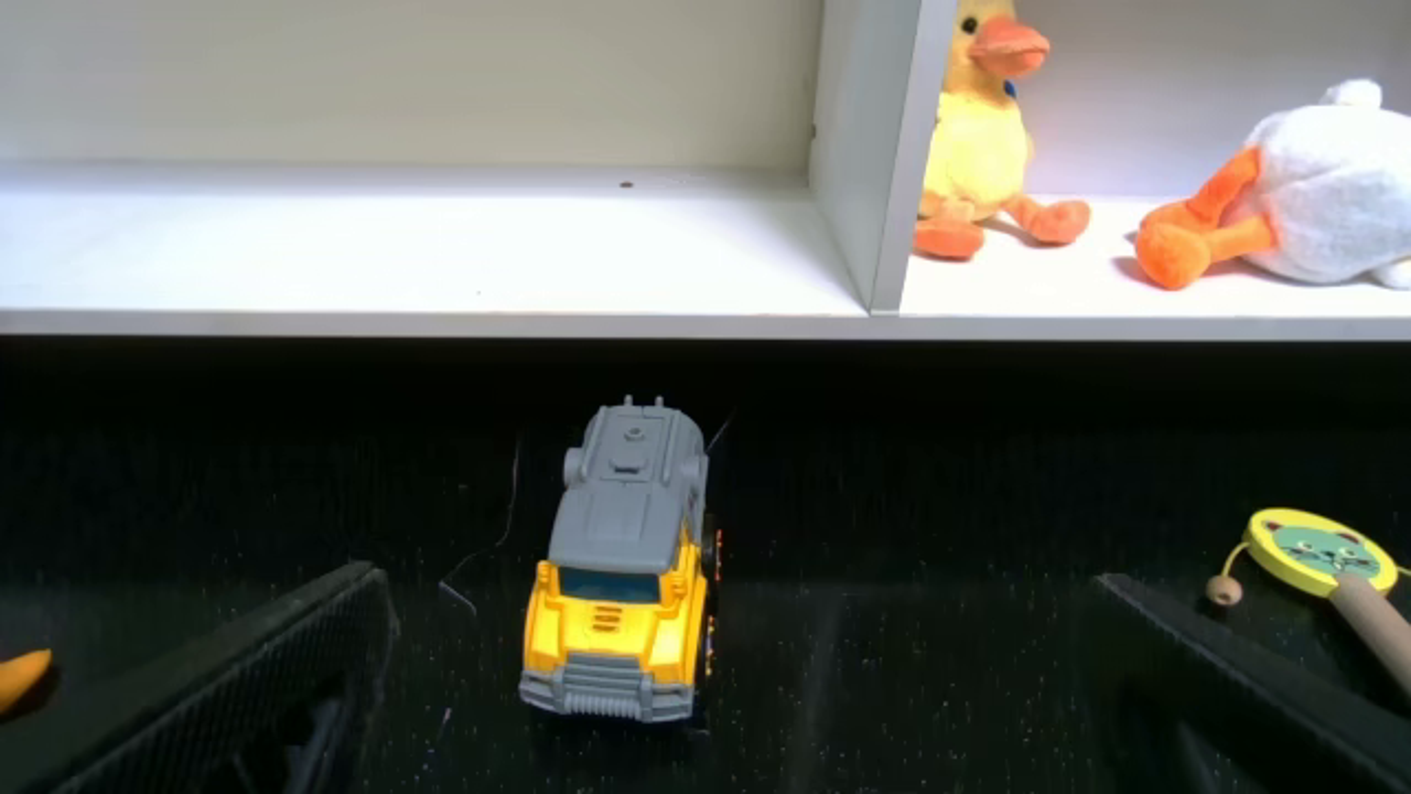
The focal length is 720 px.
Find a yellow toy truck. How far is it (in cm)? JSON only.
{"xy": [620, 625], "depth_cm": 22.1}
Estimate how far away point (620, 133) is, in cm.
44.9
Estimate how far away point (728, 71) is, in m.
0.426
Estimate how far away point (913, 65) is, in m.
0.247
